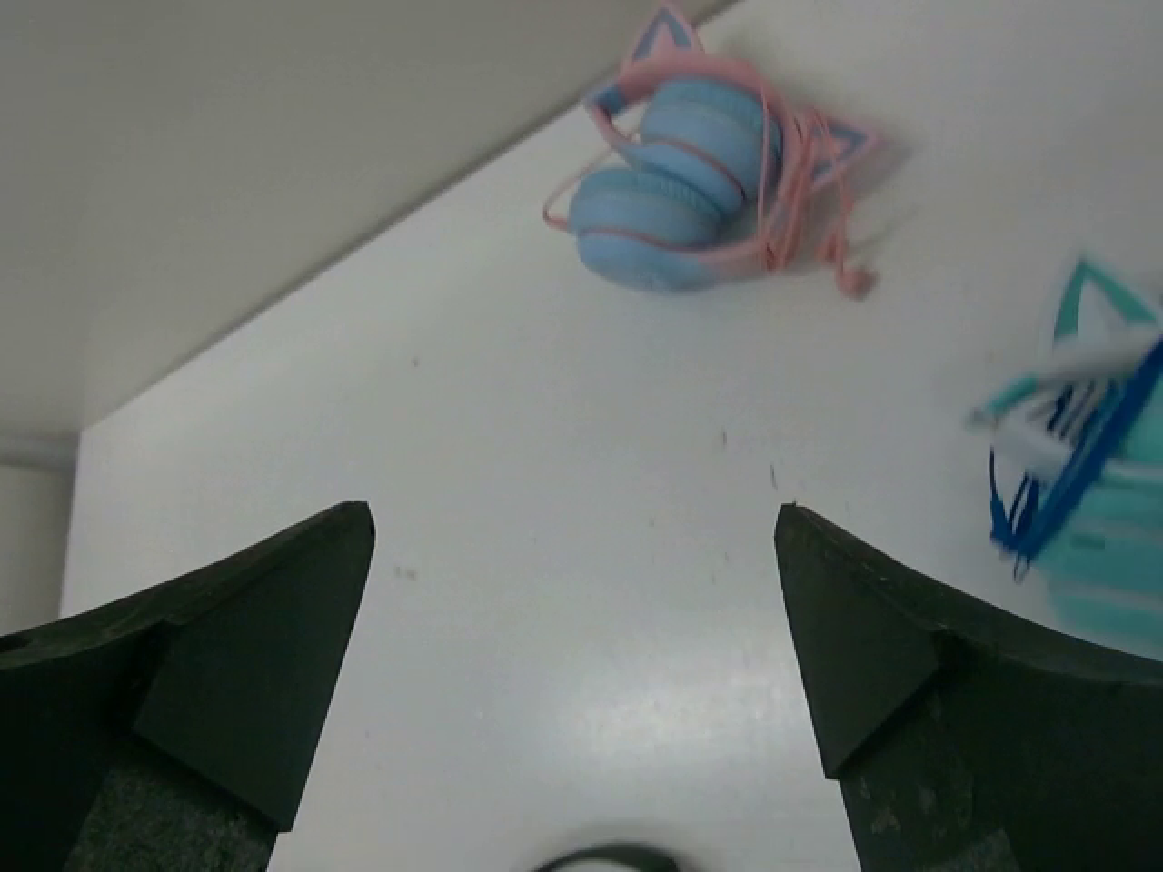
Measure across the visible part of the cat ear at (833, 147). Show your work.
Actual span ≈ 3.1 cm
Edge pixels: (815, 123), (849, 168)
Apparent span = √((849 - 815)² + (168 - 123)²) = 56 px
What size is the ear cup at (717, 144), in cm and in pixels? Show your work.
Actual span ≈ 7.5 cm
Edge pixels: (647, 109), (762, 166)
Apparent span = √((762 - 647)² + (166 - 109)²) = 128 px
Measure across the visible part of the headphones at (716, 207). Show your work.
Actual span ≈ 12.0 cm
Edge pixels: (666, 288), (785, 101)
Apparent span = √((785 - 666)² + (288 - 101)²) = 222 px
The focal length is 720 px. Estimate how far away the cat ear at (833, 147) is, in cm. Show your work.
Depth = focal length × actual span / apparent span = 720 × 3.1 / 56 = 39.9 cm
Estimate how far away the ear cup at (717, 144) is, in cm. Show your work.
Depth = focal length × actual span / apparent span = 720 × 7.5 / 128 = 42.2 cm
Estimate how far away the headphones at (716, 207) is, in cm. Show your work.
Depth = focal length × actual span / apparent span = 720 × 12.0 / 222 = 38.9 cm
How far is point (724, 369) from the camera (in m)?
0.42
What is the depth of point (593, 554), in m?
0.44
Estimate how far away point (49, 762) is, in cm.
6.4
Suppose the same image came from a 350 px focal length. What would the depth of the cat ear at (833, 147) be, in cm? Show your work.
Depth = focal length × actual span / apparent span = 350 × 3.1 / 56 = 19.4 cm
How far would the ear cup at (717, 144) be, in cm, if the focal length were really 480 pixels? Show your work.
Depth = focal length × actual span / apparent span = 480 × 7.5 / 128 = 28.1 cm
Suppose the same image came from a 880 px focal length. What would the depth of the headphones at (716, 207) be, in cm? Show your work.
Depth = focal length × actual span / apparent span = 880 × 12.0 / 222 = 47.6 cm
